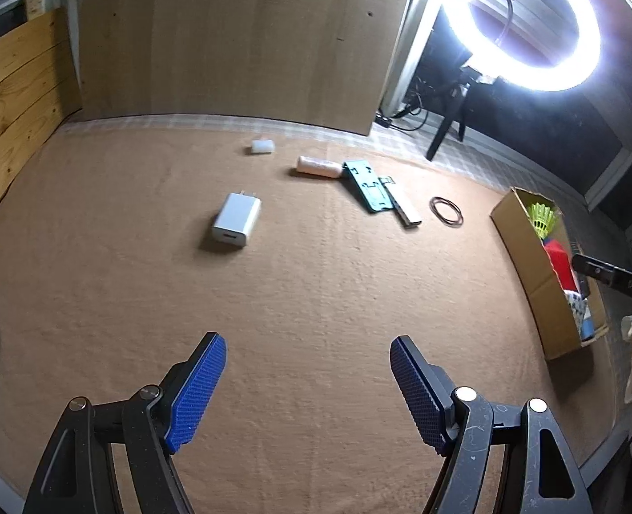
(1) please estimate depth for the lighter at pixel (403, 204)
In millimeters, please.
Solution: 325 millimeters
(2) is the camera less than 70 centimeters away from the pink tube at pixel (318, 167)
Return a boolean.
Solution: True
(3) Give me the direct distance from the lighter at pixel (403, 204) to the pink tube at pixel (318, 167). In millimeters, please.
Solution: 114 millimeters
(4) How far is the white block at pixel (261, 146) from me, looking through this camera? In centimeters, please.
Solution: 33.5 centimeters
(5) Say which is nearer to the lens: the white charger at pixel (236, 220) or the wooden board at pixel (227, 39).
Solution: The white charger
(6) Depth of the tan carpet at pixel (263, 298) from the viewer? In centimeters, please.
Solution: 23.4 centimeters
